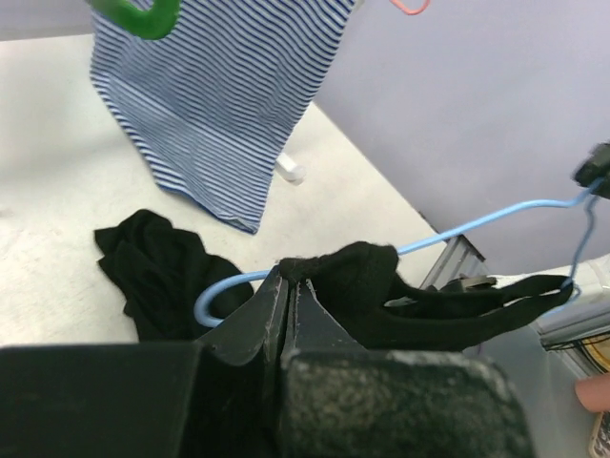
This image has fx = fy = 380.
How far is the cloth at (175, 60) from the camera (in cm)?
53.1
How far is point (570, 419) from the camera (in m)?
0.711
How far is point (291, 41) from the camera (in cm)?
48.6
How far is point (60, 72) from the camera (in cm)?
55.2
